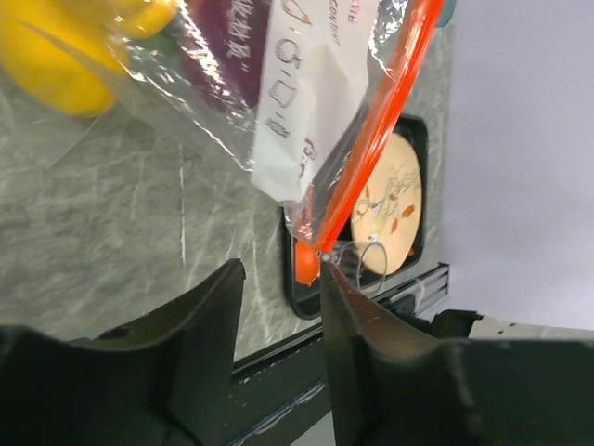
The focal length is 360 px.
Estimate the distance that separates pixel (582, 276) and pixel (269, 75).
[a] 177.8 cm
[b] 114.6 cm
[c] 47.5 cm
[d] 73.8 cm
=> d
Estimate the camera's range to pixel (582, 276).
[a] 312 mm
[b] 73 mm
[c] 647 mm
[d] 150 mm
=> c
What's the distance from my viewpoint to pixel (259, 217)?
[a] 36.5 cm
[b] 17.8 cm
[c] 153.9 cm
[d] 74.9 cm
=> a
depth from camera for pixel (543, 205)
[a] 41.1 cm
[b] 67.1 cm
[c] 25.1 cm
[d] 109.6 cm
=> b
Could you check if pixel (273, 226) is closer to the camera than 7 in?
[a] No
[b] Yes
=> a
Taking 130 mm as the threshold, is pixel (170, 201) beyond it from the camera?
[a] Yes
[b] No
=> a
